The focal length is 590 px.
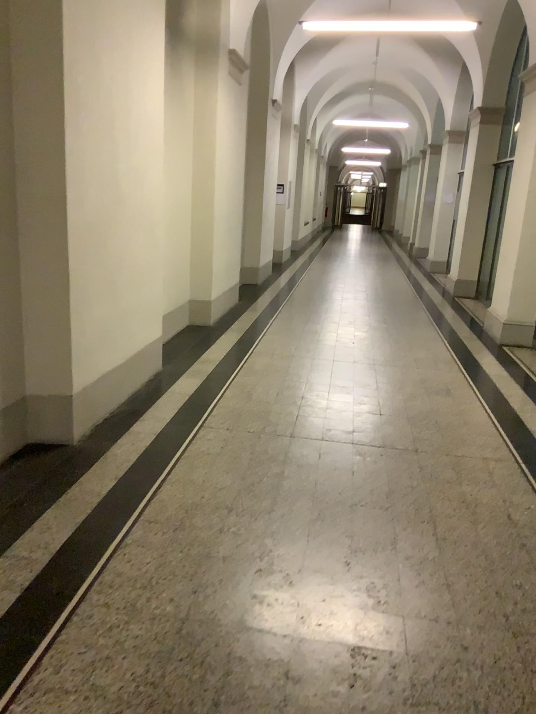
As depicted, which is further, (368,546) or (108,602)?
(368,546)

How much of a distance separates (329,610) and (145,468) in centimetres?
145

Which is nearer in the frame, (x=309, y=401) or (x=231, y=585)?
(x=231, y=585)

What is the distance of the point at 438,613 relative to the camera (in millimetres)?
2291

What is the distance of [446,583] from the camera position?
97.6 inches

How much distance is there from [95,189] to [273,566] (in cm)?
245

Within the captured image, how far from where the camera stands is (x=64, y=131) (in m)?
3.20

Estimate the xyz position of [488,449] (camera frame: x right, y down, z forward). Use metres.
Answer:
(1.45, 0.65, 3.88)

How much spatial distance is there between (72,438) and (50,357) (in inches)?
21.0

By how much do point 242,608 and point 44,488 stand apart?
133 cm

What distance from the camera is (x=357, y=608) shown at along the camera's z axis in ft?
7.52

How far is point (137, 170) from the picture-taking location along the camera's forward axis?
4277 mm

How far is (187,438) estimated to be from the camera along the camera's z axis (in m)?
3.78

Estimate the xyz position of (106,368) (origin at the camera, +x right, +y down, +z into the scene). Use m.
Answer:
(-1.11, 0.13, 4.09)

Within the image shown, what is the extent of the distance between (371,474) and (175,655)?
1728 mm

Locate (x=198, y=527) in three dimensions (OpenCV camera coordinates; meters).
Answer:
(-0.32, 0.83, 2.78)

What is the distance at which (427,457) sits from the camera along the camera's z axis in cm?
370

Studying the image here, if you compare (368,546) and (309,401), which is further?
(309,401)

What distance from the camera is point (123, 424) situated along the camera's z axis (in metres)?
3.94

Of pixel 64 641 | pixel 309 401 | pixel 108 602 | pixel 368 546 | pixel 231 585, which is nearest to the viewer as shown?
pixel 64 641

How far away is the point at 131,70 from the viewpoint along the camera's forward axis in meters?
3.97

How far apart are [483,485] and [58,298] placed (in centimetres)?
262

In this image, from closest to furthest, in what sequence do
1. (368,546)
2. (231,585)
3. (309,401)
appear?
(231,585)
(368,546)
(309,401)
